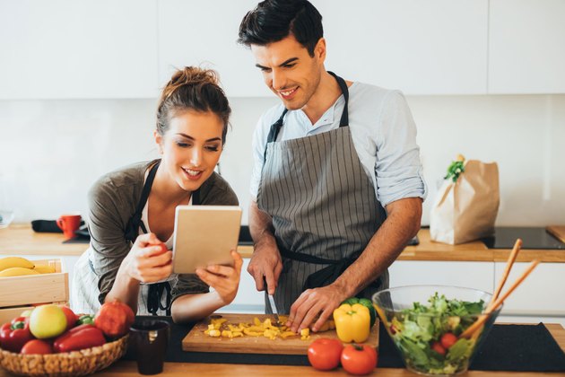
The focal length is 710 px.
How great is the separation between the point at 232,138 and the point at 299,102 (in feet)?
5.18

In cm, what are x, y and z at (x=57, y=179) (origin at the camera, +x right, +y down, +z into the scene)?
(-119, -5, 375)

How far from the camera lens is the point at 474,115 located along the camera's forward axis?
3.47 metres

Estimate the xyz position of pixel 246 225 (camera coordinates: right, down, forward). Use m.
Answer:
(-0.18, 0.19, 3.60)

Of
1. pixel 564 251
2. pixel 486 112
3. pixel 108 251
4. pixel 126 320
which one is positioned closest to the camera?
pixel 126 320

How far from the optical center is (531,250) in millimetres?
2951

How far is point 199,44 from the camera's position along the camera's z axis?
3.18 meters

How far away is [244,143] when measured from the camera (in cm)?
362

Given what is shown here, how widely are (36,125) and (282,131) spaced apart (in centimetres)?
194

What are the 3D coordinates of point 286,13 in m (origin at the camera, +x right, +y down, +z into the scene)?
(0.01, -0.49, 1.99)

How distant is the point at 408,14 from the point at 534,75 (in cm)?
61

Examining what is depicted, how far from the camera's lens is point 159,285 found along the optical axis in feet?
7.22

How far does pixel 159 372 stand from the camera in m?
1.54

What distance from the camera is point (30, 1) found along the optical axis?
10.6 ft

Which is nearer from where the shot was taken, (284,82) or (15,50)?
(284,82)

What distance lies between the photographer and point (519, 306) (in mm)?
2961

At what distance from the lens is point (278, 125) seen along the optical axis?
2293 millimetres

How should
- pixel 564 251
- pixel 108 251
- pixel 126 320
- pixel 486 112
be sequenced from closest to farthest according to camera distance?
1. pixel 126 320
2. pixel 108 251
3. pixel 564 251
4. pixel 486 112

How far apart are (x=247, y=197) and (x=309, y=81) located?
65.5 inches

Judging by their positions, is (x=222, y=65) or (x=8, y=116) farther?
(x=8, y=116)

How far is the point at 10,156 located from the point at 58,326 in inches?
99.0

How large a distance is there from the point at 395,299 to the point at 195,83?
84cm
